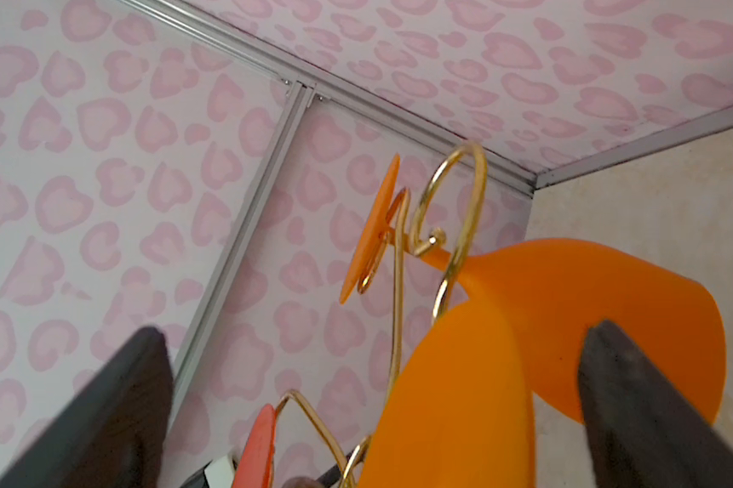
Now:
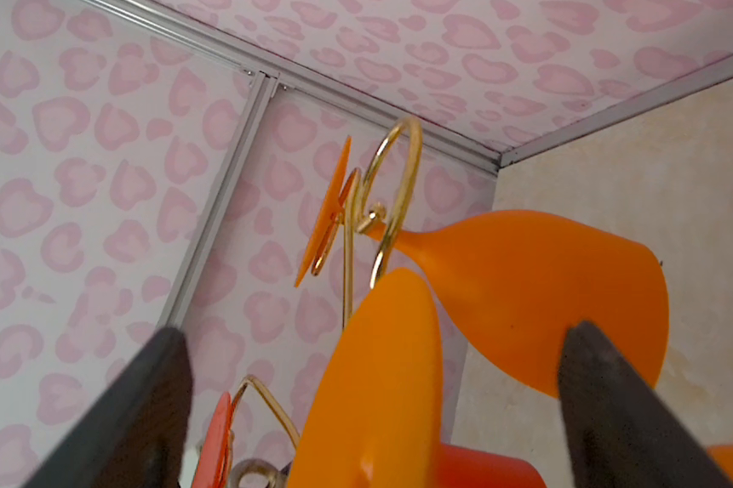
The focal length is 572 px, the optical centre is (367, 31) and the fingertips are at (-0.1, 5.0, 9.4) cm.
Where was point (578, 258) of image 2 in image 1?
[631, 292]
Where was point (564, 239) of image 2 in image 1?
[617, 272]
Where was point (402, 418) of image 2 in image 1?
[484, 457]
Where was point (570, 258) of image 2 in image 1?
[623, 292]
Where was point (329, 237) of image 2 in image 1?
[376, 256]
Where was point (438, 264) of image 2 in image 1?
[483, 289]
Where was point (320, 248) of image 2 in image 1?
[367, 267]
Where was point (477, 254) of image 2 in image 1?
[524, 281]
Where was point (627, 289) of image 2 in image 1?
[682, 328]
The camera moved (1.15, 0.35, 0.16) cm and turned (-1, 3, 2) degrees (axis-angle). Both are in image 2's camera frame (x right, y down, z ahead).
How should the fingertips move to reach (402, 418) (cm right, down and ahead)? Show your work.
Same point in image 1: (484, 457)
Lens distortion: small
Without the rotation = (484, 457) rotated by (1, -3, -2) degrees = (466, 434)
Parallax in x = 466 − 402 = 64 px
Pixels from centre = 466 − 367 = 99 px
Depth = (focal length × move right − pixels from centre × move ahead) / parallax = (572 × 1.15 − 99 × 0.16) / 64 = (657.8 − 15.84) / 64 = 641.96 / 64 = 10.0 cm
Right of the camera ≈ 0.6 cm
Down from the camera ≈ 6.3 cm
From the fingertips = (right, down, depth) − fingertips = (0.6, 6.3, 10.0) − (-0.1, 5.0, 9.4) = (0.7, 1.3, 0.6) cm
Is that point where the fingertips would close? maybe
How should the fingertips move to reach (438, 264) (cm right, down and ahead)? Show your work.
Same point in image 1: (483, 289)
Lens distortion: small
Without the rotation = (483, 289) rotated by (1, -3, -2) degrees = (460, 271)
Parallax in x = 460 − 438 = 22 px
Pixels from centre = 460 − 367 = 93 px
Depth = (focal length × move right − pixels from centre × move ahead) / parallax = (572 × 1.15 − 93 × 0.16) / 22 = (657.8 − 14.88) / 22 = 642.92 / 22 = 29.2 cm
Right of the camera ≈ 3.6 cm
Down from the camera ≈ 11.1 cm
From the fingertips = (right, down, depth) − fingertips = (3.6, 11.1, 29.2) − (-0.1, 5.0, 9.4) = (3.7, 6.1, 19.8) cm
Is that point where the fingertips would close? no
